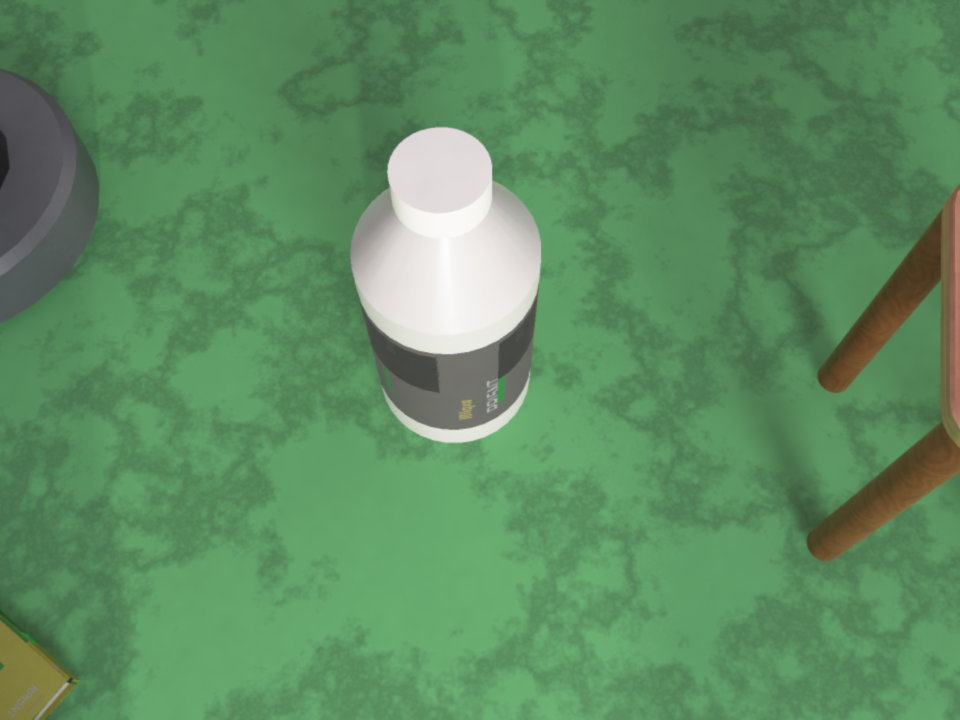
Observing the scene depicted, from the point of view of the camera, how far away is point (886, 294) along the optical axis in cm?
33.2

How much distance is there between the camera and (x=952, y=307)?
266 millimetres

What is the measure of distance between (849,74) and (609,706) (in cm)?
32.2

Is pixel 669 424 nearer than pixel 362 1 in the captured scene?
Yes

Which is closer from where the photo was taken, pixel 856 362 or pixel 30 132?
pixel 856 362

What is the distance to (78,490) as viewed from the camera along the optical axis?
1.256 ft

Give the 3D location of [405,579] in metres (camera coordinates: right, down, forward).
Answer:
(-0.029, 0.084, 0.367)

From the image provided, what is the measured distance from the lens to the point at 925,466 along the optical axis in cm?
27.3

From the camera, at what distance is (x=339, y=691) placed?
35.0cm

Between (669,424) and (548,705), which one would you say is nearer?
(548,705)

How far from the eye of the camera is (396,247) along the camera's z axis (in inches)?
11.42

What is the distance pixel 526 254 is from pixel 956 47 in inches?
12.07

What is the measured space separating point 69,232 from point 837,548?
0.34 m

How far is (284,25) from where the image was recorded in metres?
0.48

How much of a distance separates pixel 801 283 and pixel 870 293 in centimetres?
3.0

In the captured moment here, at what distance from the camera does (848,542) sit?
1.123 ft

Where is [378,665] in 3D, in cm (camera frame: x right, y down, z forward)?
(-3.8, 11.3, 35.4)
